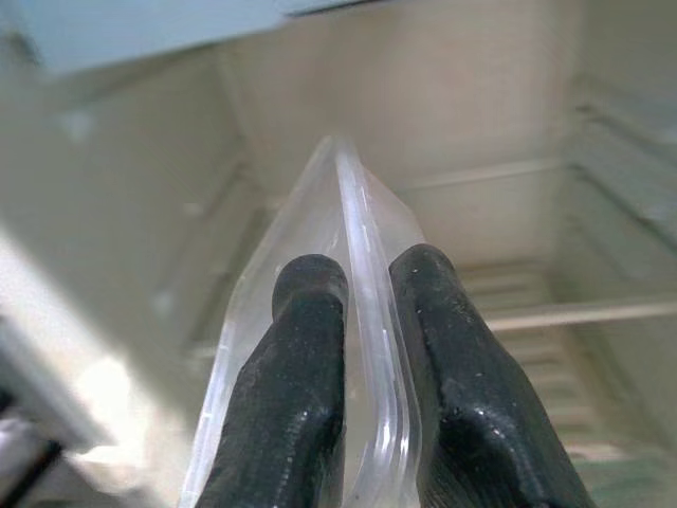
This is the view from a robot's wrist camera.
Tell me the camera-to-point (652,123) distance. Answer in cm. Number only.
31.5
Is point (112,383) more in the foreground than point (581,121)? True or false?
true
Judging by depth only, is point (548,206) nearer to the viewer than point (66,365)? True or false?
false
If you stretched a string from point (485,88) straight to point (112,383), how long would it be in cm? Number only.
41.1
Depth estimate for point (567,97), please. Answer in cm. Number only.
41.8
